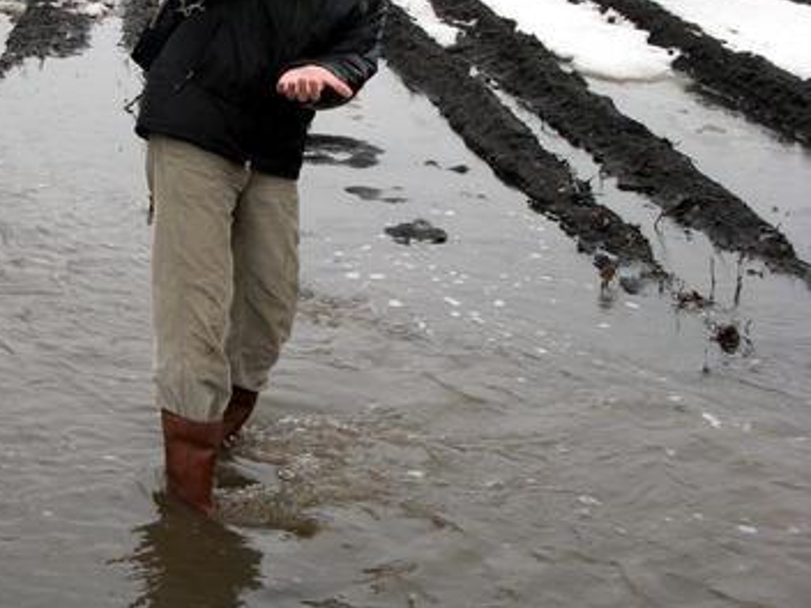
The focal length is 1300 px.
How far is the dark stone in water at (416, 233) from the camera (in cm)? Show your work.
Edge pixels: (385, 232), (446, 232)
True size ≈ 28.2 cm
Size in pixels = 446 - 385 = 61 px
Depth = focal length · true size / size in pixels = 1300 · 28.2 / 61 = 601.0 cm
